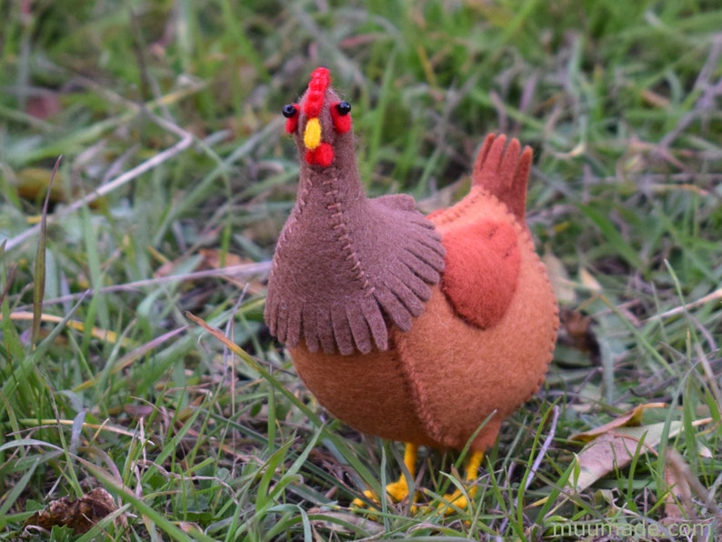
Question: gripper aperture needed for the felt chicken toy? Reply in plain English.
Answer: It's about 3.2 in across.

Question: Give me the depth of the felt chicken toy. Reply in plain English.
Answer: Estimated at 14.7 in.

